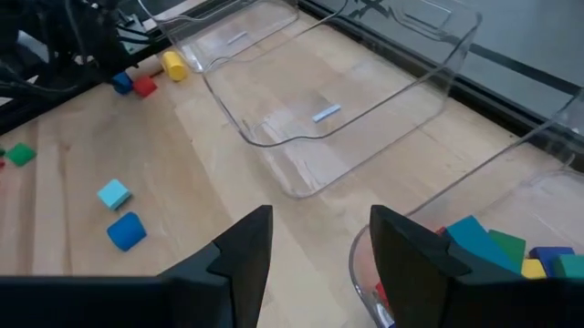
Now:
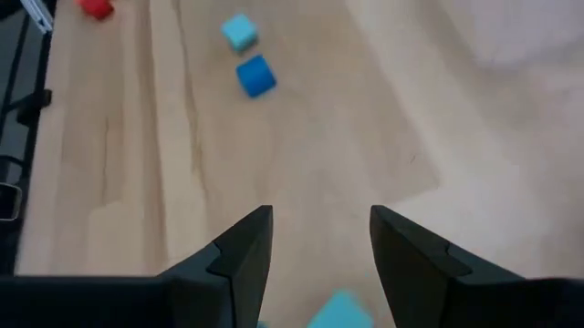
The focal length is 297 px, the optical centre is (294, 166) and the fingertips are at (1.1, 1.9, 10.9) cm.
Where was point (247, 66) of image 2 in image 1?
[118, 224]
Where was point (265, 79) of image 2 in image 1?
[136, 233]
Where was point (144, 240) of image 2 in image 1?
out of view
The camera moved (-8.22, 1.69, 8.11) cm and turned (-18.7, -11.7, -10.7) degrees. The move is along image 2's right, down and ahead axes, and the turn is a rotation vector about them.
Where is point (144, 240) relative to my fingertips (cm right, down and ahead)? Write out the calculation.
Same point in image 1: out of view, so can't triangulate
Estimated depth: about 27.4 cm
Right of the camera: about -14.0 cm
Down from the camera: about 6.9 cm
Offset = (right, down, depth) - fingertips = (-14.0, 6.9, 27.4) - (1.1, 1.9, 10.9) = (-15.1, 5.0, 16.5) cm
Between the fingers? no
